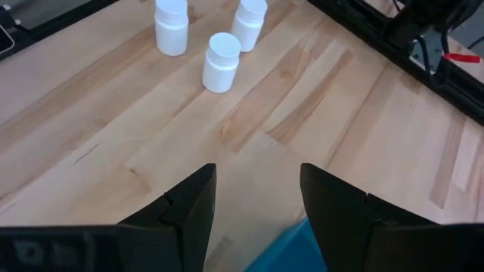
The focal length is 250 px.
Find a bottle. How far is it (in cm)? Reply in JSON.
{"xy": [169, 22], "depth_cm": 28.8}
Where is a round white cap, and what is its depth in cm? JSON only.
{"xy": [224, 44], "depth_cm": 27.4}
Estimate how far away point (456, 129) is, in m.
0.405
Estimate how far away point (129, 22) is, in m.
0.345
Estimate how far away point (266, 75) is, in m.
0.361
